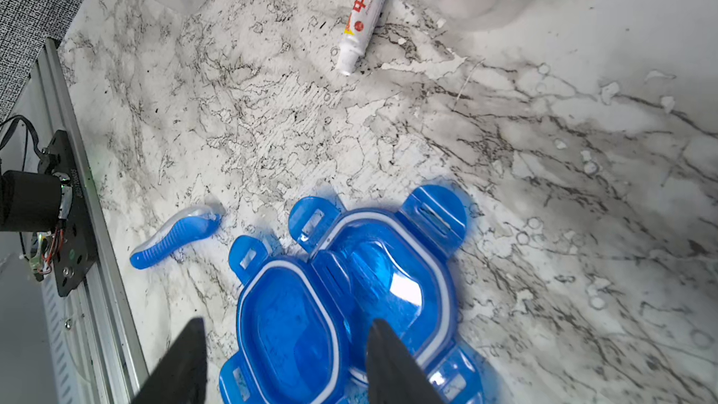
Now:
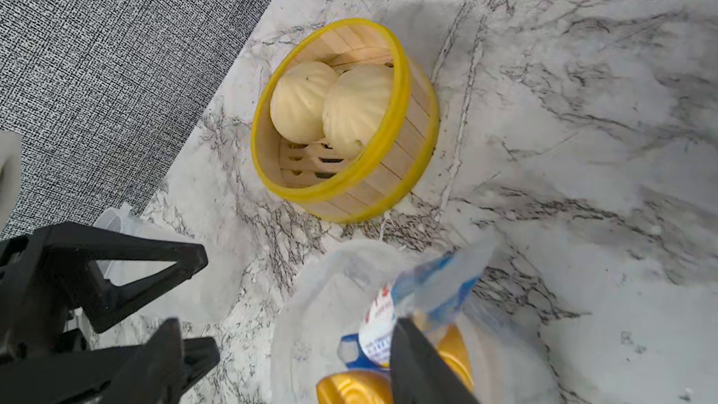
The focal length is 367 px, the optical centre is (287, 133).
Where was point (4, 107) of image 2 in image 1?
out of view
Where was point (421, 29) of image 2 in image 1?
out of view
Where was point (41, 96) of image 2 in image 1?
out of view
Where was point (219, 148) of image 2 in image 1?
out of view
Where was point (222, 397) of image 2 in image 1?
[203, 74]
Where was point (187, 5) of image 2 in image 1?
out of view
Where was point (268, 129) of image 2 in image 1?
out of view
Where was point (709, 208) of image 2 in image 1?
out of view
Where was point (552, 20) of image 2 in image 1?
out of view
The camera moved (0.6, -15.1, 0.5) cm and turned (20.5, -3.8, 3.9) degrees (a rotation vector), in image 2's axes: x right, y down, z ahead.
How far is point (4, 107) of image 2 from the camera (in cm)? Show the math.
Match in image 1: out of view, so can't triangulate
Depth: about 53.2 cm
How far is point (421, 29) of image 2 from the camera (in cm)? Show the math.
Match in image 1: out of view, so can't triangulate
Depth: about 36.4 cm
